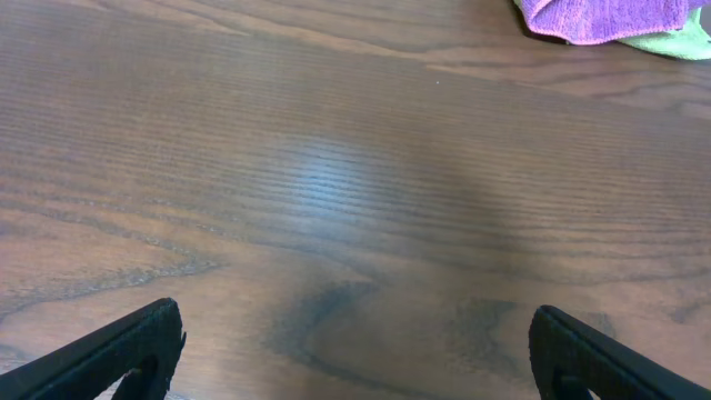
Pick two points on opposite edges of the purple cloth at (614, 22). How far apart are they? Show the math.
Physical size: about 12.2 cm
Opposite edges: (527, 22), (683, 22)
Size in the image = 683 - 527 = 156 px
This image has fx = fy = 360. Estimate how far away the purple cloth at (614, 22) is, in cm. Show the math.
Distance = focal length * physical size / size in the image = 360 * 12.2 / 156 = 28.2 cm
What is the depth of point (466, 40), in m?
0.308
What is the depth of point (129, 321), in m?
0.077
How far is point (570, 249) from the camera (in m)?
0.220
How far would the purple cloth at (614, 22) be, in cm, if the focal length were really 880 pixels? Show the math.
Distance = focal length * physical size / size in the image = 880 * 12.2 / 156 = 68.8 cm
